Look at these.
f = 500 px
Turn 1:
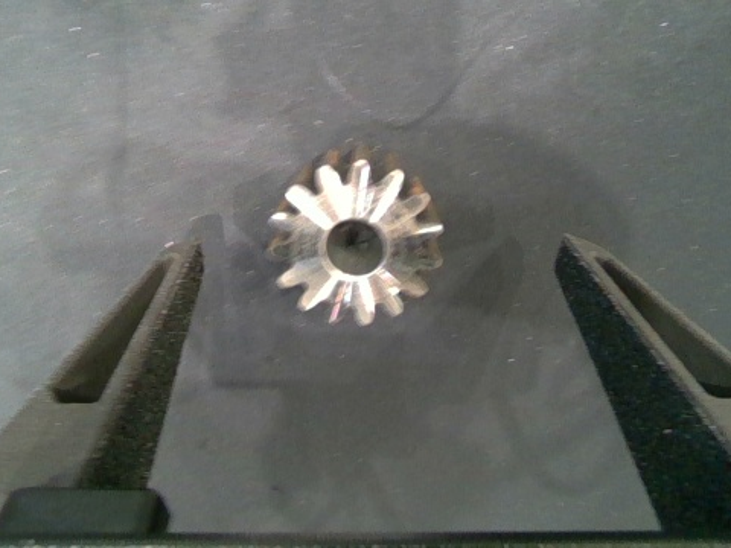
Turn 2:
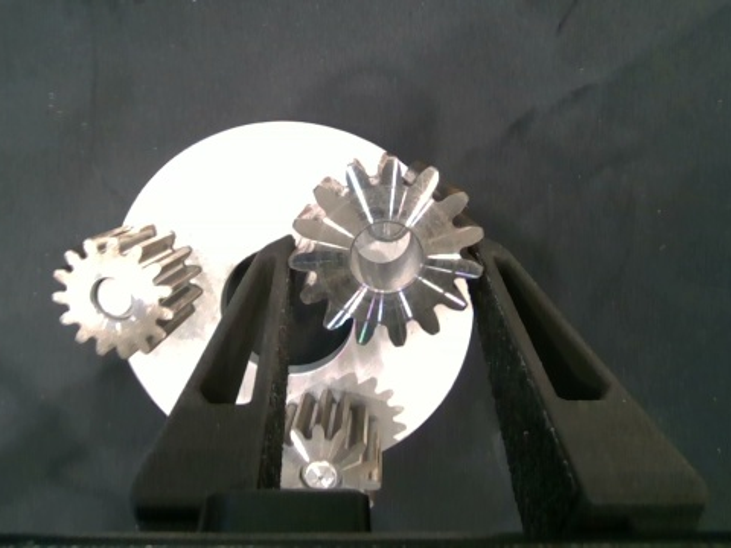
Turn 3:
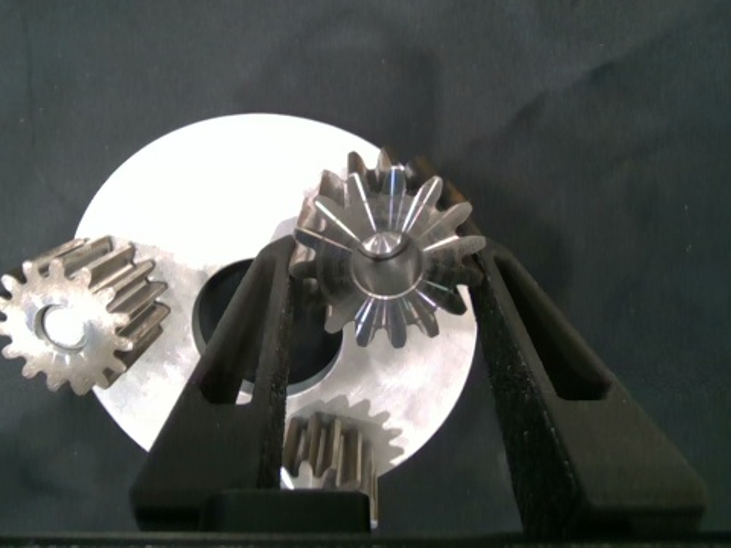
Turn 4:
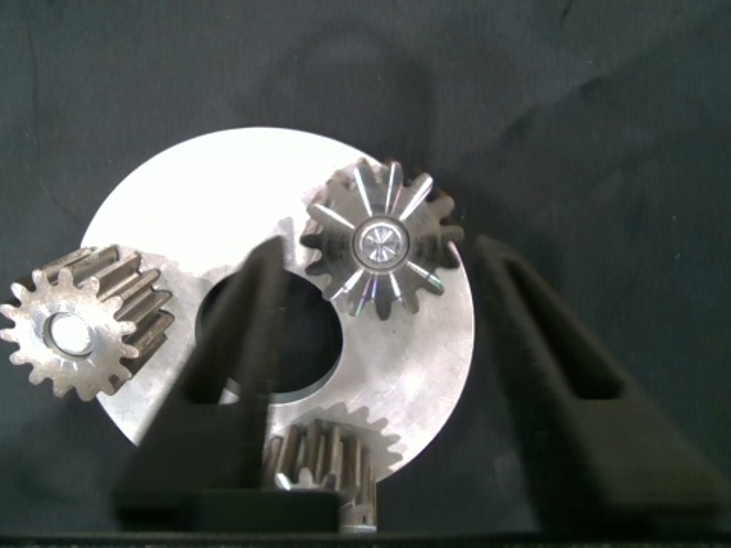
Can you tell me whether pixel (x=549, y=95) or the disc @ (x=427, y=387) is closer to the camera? pixel (x=549, y=95)
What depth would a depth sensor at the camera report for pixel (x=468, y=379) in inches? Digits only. 7.0
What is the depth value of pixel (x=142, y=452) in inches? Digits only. 2.7
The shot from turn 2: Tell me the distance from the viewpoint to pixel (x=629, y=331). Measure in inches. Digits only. 7.4
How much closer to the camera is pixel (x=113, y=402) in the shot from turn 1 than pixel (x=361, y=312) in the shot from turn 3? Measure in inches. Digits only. 1.5
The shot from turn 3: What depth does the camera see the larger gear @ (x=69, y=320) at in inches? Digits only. 5.3
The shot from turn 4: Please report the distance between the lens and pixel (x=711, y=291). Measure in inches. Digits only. 6.6
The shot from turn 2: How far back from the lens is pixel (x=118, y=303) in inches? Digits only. 6.2
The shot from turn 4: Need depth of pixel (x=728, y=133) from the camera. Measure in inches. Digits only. 6.1
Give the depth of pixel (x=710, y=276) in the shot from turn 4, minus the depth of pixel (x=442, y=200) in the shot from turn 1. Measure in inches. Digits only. 1.1
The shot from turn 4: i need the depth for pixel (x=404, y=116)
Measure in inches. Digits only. 6.0
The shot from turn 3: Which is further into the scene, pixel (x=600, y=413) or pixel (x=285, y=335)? pixel (x=285, y=335)
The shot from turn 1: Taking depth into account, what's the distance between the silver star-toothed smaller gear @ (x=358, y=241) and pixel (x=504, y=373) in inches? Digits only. 2.9
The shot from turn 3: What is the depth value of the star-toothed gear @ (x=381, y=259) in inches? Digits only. 4.2
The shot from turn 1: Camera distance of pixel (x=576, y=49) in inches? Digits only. 4.9
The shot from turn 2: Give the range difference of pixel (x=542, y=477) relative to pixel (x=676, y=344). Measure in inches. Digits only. -4.4
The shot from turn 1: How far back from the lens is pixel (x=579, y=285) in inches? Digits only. 4.6
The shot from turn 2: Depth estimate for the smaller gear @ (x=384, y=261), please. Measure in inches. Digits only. 4.2
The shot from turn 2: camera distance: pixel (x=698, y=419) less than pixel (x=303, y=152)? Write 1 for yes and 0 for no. 0
